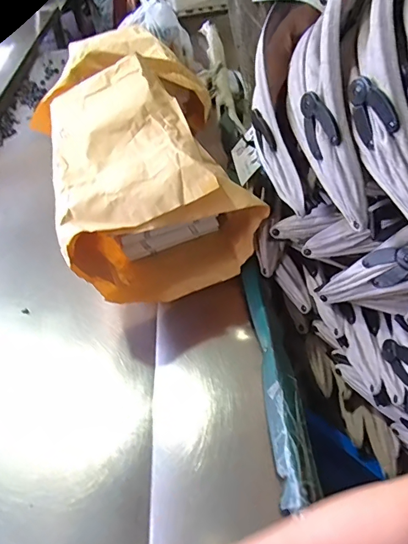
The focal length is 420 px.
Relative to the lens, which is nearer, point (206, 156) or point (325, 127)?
point (325, 127)

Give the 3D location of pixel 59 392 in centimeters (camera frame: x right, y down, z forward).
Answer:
(-25.2, 20.9, 72.4)

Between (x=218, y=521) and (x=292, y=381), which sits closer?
(x=218, y=521)

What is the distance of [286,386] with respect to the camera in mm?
643

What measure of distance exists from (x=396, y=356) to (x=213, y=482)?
326mm

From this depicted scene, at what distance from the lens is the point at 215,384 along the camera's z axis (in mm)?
691

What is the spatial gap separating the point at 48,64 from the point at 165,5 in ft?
2.066

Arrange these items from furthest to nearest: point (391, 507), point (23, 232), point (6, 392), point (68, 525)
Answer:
point (23, 232) → point (6, 392) → point (68, 525) → point (391, 507)

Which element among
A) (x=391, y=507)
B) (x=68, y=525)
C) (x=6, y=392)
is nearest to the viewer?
(x=391, y=507)

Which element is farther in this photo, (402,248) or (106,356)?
(106,356)

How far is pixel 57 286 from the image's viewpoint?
893mm

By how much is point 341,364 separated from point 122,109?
0.629 meters

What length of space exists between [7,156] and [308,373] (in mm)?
1067

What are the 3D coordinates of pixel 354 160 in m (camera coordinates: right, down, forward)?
(0.204, -0.151, 0.565)

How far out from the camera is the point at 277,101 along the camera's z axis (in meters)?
0.707

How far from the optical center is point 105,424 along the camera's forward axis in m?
0.670

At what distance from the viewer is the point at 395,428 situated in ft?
2.152

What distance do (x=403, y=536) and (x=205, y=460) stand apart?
1.104ft

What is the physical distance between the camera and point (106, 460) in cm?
62.7

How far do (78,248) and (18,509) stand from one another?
1.278 feet

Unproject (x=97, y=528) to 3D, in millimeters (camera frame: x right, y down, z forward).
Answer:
(-146, 351, 567)

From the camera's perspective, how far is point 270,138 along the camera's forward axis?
679 millimetres

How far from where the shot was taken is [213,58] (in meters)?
1.621
